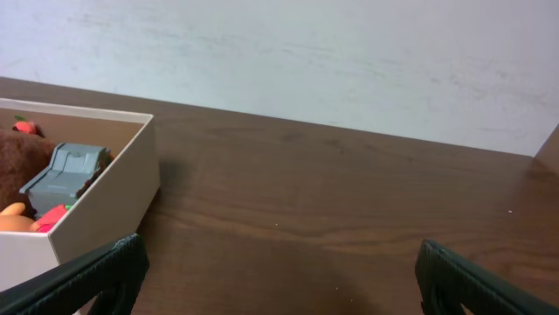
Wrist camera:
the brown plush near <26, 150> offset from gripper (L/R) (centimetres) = left: 24.5
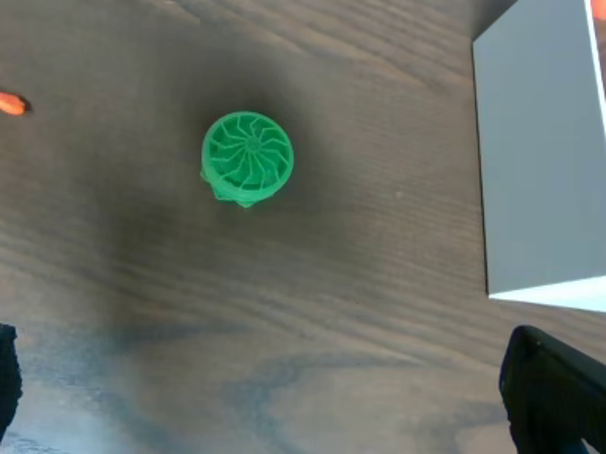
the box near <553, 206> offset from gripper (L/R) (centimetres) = right: 15.9
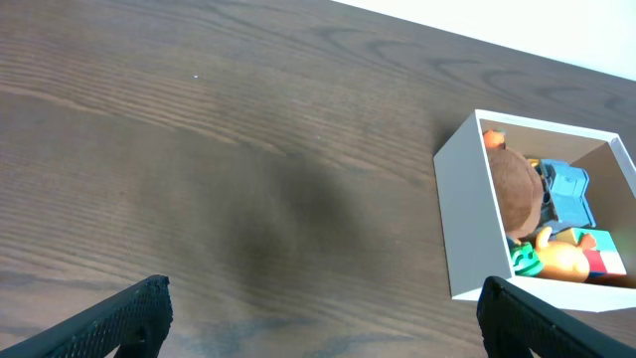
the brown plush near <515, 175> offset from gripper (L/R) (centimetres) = right: 20.0
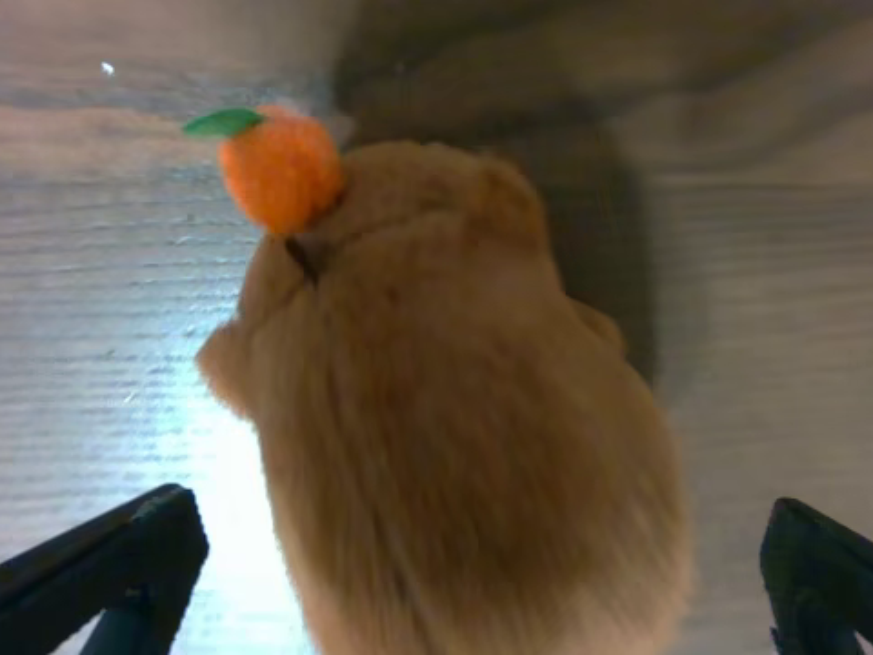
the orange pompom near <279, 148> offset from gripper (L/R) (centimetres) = left: 3.2
